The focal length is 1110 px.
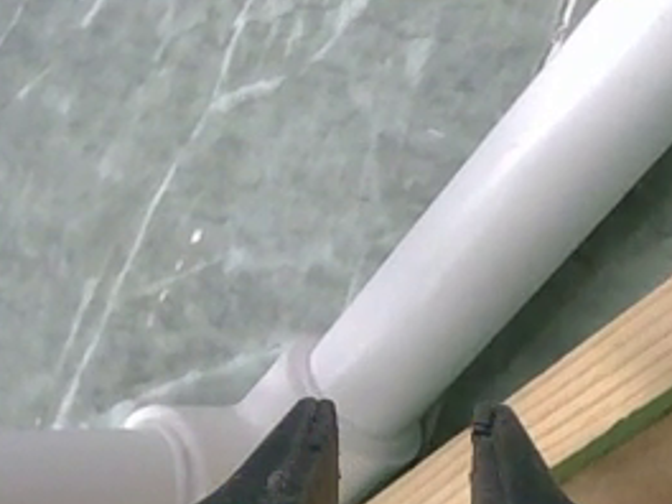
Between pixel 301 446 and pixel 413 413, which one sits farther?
pixel 413 413

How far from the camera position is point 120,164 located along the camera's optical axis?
1.107 feet

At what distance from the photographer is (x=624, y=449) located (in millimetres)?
180

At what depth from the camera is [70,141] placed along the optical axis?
0.363 meters

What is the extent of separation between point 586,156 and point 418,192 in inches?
2.55

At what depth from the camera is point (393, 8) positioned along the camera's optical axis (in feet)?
0.837

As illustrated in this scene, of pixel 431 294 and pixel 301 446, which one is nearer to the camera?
pixel 301 446

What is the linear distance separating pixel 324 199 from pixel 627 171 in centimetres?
9.7

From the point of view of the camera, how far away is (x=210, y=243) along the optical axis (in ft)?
0.975

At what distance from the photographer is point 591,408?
0.580 feet

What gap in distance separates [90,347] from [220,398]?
0.067 meters

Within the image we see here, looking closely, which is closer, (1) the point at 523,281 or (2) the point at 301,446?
(2) the point at 301,446

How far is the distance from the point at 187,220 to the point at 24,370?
0.313 ft

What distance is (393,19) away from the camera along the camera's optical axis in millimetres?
255

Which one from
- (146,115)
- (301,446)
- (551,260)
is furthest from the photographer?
(146,115)

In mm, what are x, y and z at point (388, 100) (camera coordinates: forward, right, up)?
(252, 12, 34)

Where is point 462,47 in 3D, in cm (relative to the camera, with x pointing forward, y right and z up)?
(23.7, 2.8, 4.4)

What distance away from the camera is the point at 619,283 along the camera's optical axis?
0.198m

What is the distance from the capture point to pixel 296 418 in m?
0.130

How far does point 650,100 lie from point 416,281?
0.054 metres

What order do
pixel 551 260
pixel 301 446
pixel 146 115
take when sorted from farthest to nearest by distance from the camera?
pixel 146 115
pixel 551 260
pixel 301 446

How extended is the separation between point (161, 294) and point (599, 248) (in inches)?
5.73

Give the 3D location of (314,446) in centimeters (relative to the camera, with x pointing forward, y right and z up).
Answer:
(12.0, -0.2, -2.1)
